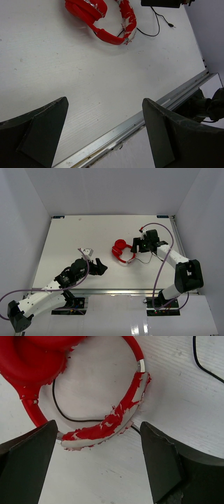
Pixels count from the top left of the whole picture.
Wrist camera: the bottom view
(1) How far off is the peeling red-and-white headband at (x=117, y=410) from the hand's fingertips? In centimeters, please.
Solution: around 5.5 centimeters
